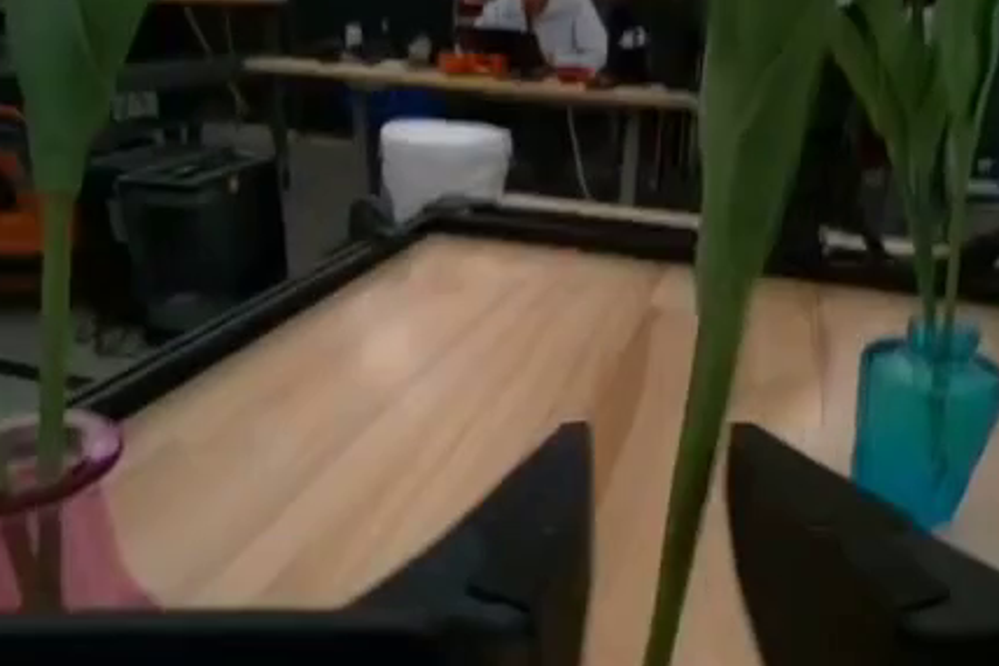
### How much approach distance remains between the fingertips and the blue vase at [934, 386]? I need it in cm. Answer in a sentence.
The along-axis distance from the fingertips to the blue vase at [934, 386] works out to 23 centimetres.

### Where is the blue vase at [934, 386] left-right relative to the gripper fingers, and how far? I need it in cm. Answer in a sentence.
Seen from the wrist camera, the blue vase at [934, 386] is offset from the fingertips by 15 centimetres right.

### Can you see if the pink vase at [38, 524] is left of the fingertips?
Yes

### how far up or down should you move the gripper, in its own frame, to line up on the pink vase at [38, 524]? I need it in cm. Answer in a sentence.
The TCP, moving up or down in the tool frame to center on the pink vase at [38, 524], needs to go 3 centimetres down.

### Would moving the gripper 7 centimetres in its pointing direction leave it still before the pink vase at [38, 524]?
No

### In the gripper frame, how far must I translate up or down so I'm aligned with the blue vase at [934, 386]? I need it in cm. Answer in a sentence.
The up/down offset of the blue vase at [934, 386] from the tool axis, in the end effector's frame, is 9 centimetres down.

